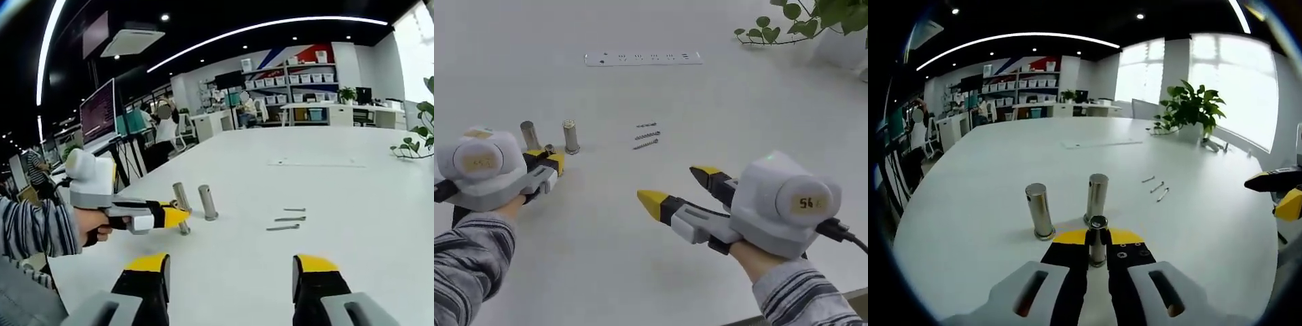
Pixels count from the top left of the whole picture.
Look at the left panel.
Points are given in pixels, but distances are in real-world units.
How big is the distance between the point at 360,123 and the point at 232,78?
298.4 cm

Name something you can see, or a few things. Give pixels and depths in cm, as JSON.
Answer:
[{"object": "cotter pins", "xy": [289, 219], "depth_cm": 26.2}]

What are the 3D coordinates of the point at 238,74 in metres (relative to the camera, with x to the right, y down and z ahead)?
(0.469, -1.984, 3.602)

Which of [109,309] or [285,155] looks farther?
[285,155]

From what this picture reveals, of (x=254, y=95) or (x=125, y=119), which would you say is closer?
(x=125, y=119)

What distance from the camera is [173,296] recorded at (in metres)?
0.167

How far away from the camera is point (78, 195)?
0.162m

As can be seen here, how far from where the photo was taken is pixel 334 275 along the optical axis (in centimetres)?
8.7

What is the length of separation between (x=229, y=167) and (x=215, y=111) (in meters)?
4.373

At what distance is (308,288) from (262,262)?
4.86 inches

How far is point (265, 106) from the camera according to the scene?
4759mm

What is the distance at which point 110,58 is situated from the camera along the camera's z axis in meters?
2.952

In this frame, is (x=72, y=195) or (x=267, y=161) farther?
(x=267, y=161)

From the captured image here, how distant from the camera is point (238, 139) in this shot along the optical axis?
89.8 centimetres

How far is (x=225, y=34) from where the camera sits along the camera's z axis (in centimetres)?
336.7

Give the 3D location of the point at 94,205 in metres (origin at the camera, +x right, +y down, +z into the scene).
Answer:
(-0.151, 0.048, 0.176)

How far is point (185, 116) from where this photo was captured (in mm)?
3624

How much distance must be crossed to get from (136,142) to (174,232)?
82.20 inches
